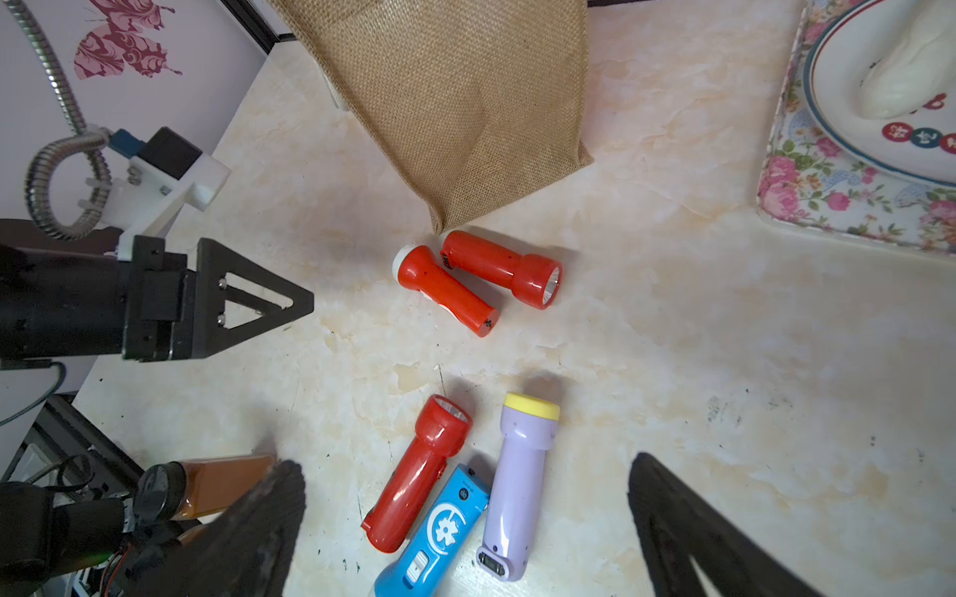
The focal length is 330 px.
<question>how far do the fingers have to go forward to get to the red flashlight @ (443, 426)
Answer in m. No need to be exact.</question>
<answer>0.14</answer>
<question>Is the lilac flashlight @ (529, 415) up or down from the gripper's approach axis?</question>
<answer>down</answer>
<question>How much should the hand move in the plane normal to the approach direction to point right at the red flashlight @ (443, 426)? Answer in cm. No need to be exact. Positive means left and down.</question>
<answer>2, 14</answer>
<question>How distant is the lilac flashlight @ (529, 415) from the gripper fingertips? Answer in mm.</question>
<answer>176</answer>
